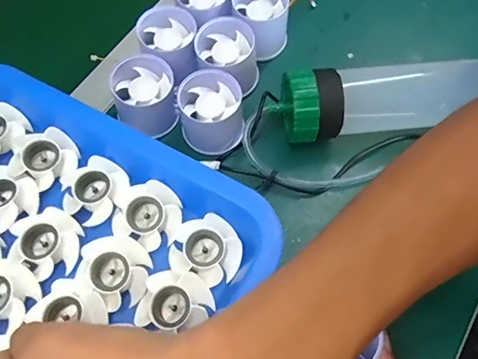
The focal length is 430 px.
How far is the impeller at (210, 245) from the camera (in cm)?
26.5
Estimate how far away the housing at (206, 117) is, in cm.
36.4
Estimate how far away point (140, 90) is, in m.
0.346
